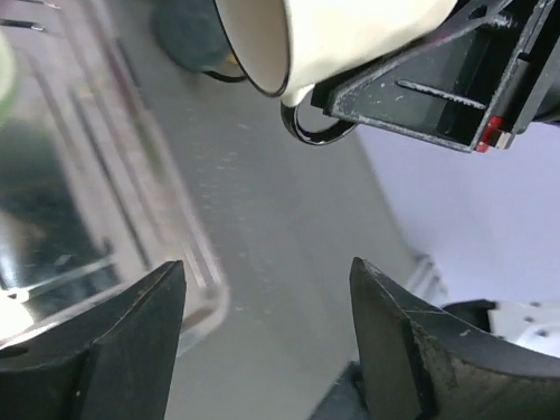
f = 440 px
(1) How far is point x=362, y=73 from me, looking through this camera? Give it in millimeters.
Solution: around 203 mm
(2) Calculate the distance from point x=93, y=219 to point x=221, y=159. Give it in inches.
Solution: around 6.9 in
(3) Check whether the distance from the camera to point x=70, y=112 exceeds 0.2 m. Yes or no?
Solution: yes
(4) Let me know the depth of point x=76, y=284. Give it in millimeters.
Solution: around 297 mm
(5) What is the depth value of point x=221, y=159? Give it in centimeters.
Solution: around 46.8 cm
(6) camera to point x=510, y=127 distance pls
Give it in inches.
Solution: around 8.9 in
